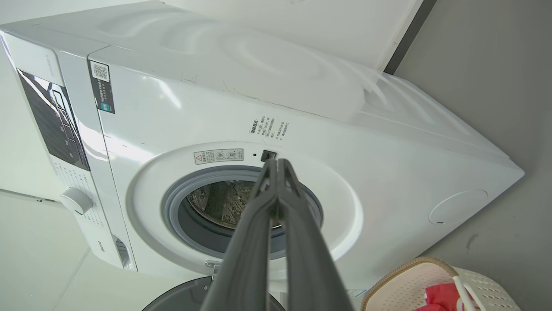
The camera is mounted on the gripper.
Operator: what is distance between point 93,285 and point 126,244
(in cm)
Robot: 80.5 centimetres
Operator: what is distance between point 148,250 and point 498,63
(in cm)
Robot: 93.4 centimetres
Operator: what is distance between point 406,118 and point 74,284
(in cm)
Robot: 147.9 centimetres
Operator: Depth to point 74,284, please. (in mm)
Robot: 950 millimetres
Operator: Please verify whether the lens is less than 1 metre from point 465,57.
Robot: yes
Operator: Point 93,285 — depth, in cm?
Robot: 96.6 centimetres
